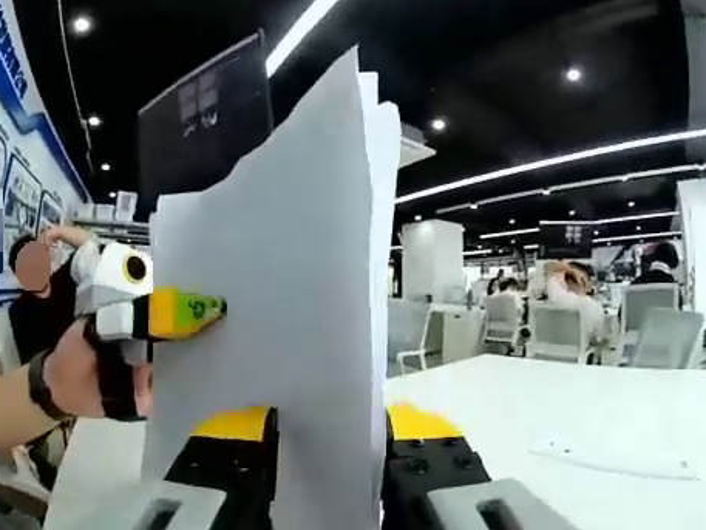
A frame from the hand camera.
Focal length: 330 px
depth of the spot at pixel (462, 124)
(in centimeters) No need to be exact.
333
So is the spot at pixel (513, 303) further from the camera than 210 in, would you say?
No
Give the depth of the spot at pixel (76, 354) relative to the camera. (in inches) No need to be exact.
7
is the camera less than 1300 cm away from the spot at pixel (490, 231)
Yes
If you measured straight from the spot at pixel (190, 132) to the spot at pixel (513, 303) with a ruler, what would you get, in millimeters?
3386
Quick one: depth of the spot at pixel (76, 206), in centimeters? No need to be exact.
344
